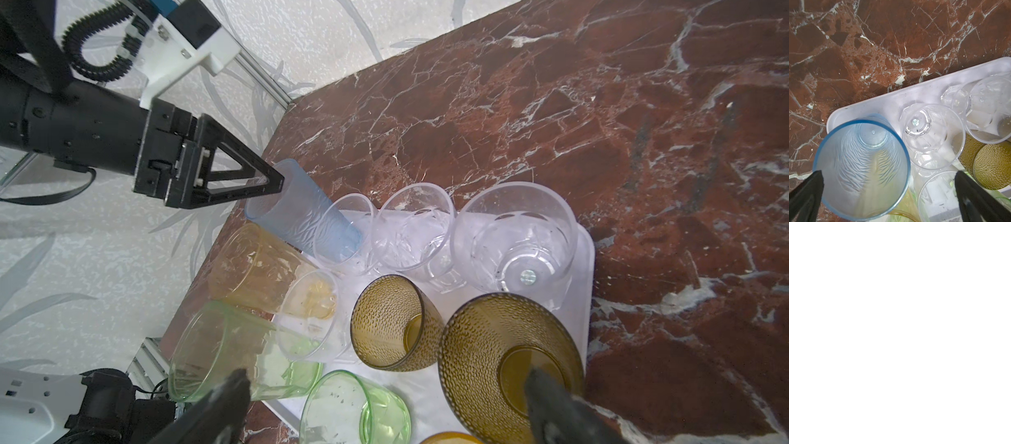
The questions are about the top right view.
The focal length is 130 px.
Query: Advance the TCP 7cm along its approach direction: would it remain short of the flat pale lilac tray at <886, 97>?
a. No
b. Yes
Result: b
